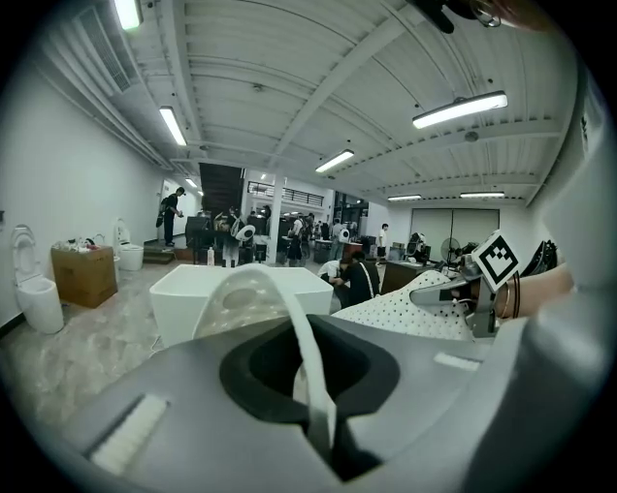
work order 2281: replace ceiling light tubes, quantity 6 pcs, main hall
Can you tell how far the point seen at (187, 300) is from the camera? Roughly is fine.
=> 0.8 meters
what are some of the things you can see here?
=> toilets, a cardboard box, people, ceiling lights
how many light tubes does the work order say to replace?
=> 6 pcs
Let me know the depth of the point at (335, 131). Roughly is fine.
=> 2.1 meters
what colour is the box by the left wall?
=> brown
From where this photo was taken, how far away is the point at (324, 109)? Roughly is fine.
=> 1.6 meters
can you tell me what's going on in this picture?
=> it's a wide fisheye view of a big indoor room with white toilets along the left, a group of people further back, and a hand-held device with a black and white square marker on the right.
